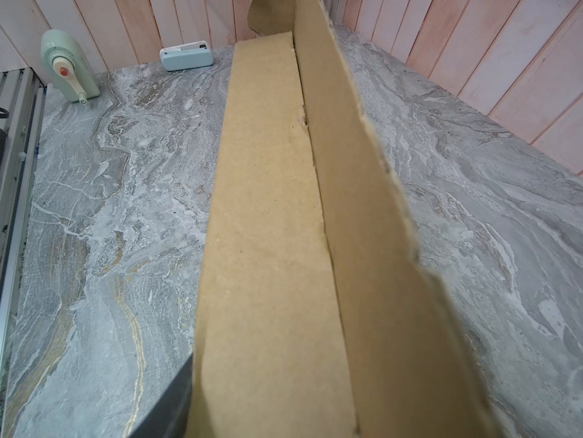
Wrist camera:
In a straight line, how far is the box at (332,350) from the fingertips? Around 3.5 centimetres
